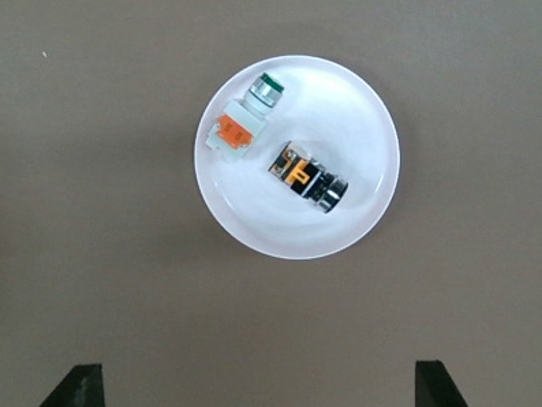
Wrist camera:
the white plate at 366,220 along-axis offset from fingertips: 32 cm
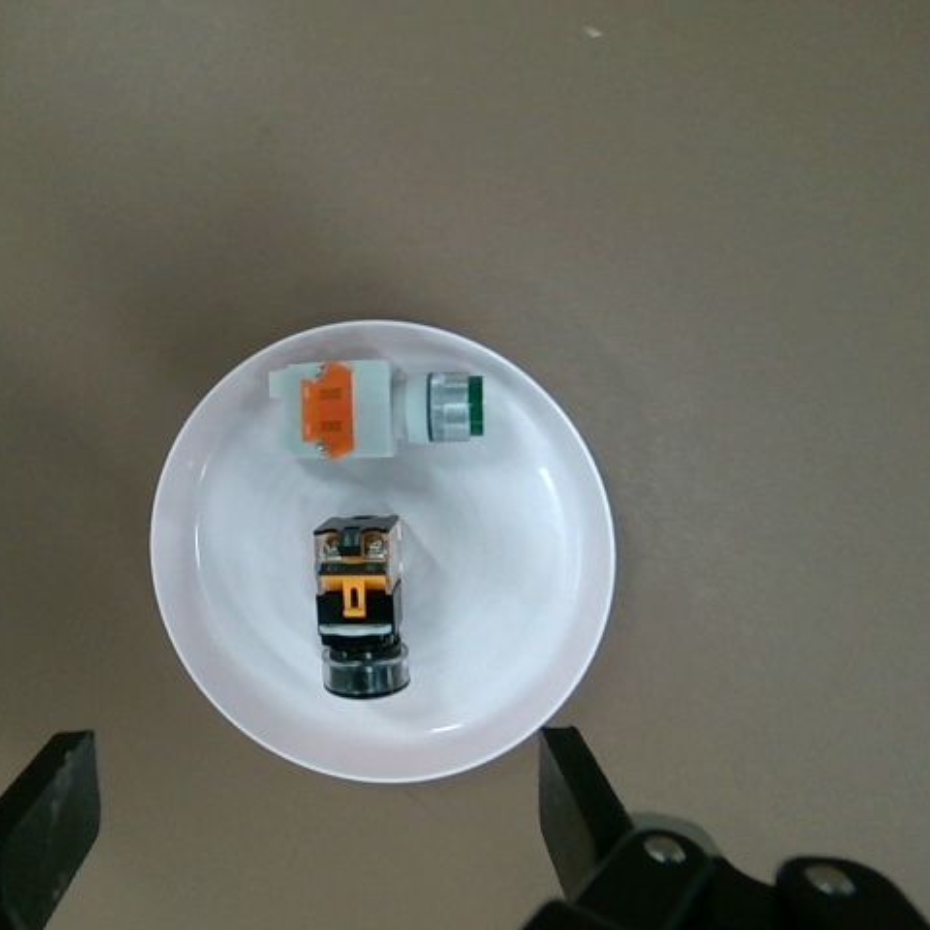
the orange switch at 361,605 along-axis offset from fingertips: 11 cm
